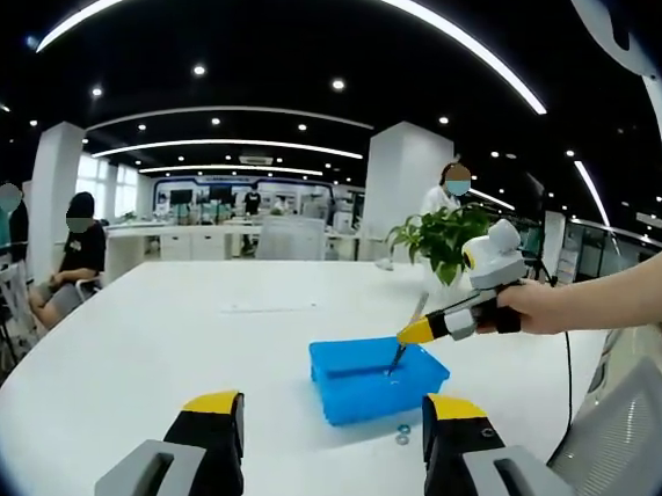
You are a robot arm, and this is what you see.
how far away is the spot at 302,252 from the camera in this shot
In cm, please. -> 172 centimeters
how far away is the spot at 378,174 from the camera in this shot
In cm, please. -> 365 centimeters
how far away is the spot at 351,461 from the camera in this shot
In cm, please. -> 18 centimeters
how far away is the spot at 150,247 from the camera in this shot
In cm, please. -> 331 centimeters
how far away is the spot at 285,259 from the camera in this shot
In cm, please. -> 170 centimeters
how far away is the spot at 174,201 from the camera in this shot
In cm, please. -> 452 centimeters
